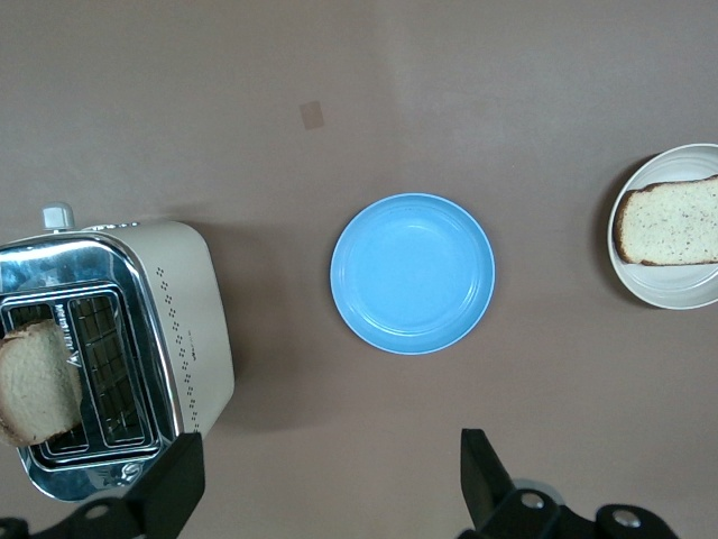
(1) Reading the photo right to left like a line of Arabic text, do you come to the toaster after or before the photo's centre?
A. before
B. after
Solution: B. after
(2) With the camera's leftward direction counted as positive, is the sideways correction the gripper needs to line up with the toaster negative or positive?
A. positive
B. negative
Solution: A. positive
